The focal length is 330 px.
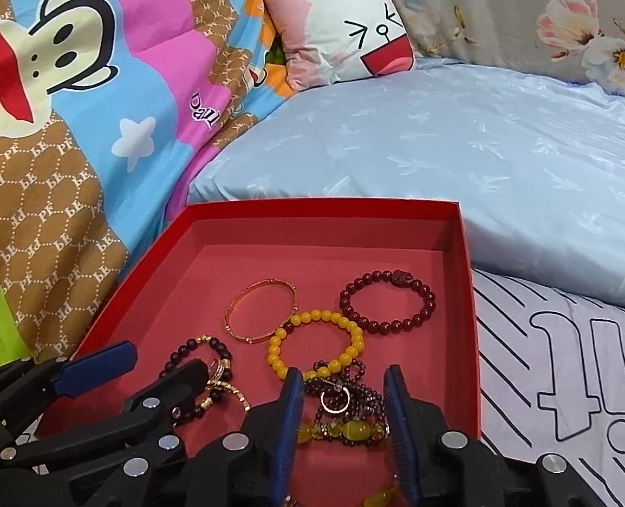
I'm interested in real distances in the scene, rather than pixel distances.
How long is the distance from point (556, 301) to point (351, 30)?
700 millimetres

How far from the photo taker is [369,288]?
0.25m

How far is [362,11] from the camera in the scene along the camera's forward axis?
63.2cm

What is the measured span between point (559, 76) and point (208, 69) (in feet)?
2.90

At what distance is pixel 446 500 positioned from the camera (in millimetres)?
55

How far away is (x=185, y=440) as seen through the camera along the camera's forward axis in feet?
0.57

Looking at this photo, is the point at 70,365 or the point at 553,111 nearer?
the point at 70,365

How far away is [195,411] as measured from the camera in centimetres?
18.3

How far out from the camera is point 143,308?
24.8 cm

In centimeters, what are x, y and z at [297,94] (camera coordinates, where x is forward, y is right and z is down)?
(65.4, -3.8, -33.7)

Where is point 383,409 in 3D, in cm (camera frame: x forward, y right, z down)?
(16.1, 3.7, 8.2)

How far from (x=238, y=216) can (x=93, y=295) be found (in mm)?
163

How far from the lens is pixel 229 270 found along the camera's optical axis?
0.29 m

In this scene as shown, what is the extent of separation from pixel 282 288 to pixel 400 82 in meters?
0.60

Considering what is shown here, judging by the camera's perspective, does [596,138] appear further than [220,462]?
Yes

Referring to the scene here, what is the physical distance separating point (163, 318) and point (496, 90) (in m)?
0.73

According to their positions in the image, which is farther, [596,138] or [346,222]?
[596,138]

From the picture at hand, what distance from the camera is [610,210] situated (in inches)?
9.04

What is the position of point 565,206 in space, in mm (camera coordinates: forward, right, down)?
(240, 226, -51)

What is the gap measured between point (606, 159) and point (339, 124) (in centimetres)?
37.9

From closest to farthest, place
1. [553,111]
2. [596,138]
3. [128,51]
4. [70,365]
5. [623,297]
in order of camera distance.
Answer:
[70,365], [623,297], [128,51], [596,138], [553,111]

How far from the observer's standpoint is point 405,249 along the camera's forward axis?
27.1 centimetres

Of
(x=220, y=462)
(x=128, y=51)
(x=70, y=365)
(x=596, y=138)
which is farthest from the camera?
(x=596, y=138)
